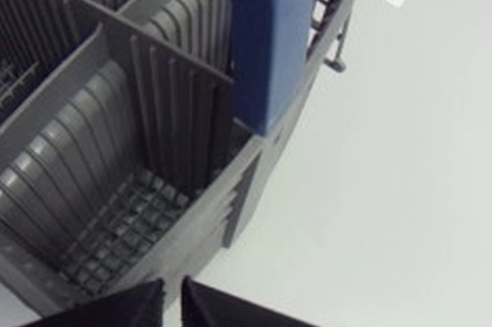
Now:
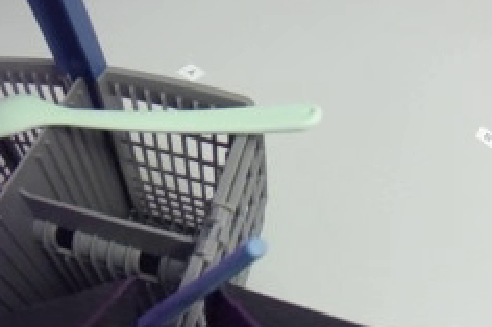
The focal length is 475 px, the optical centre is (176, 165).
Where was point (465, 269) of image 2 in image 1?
[372, 131]
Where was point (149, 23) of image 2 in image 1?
out of view
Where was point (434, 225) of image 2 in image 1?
[336, 86]
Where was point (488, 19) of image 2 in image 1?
out of view
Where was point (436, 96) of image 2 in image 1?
out of view
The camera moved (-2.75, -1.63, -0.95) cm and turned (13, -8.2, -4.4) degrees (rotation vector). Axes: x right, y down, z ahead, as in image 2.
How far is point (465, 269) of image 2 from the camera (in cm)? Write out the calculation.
In image 1: (372, 131)
Lens distortion: too large to triangulate
Depth by eye ≈ 23.8 cm
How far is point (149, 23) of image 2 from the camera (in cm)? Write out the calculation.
In image 1: out of view, so can't triangulate
Depth by eye ≈ 41.6 cm
